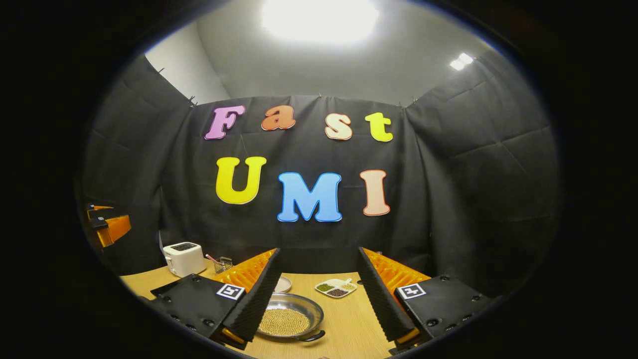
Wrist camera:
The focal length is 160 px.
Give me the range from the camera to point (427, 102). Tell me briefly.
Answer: Approximately 35.5 in.
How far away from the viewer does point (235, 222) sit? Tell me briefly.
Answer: Its depth is about 33.0 in.
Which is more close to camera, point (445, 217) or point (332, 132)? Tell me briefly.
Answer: Point (445, 217) is in front.
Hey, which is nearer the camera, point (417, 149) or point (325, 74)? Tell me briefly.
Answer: The closer one is point (417, 149).
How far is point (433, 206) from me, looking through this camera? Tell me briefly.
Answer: Maybe 29.7 in.
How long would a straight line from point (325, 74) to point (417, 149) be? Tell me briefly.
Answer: That's roughly 78.0 in.
